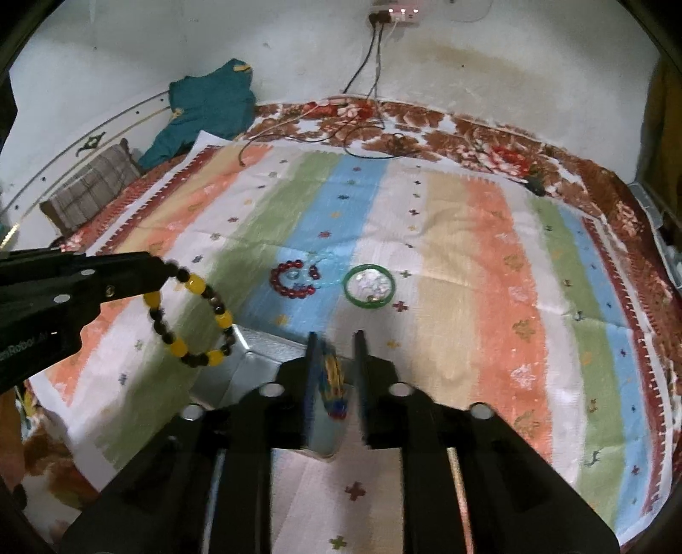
Prompt: How far are the spot at pixel (x=390, y=126) and the spot at pixel (x=229, y=241) from each other in millimeters? Number only.
Response: 646

Prompt: What's the distance to the spot at pixel (x=548, y=155) from the camera position in millimeters? Number only.
Response: 630

Prompt: How much farther into the scene does the spot at pixel (x=471, y=113) lie than the spot at pixel (x=229, y=241) in millimeters? Number only.
Response: 302

Prompt: Work out whether the spot at pixel (x=140, y=380) or the spot at pixel (x=416, y=140) is the more distant one.
Response: spot at pixel (x=416, y=140)

Prompt: What depth would a depth sensor at the camera report for the spot at pixel (x=262, y=315) in millimeters? Number only.
Response: 329

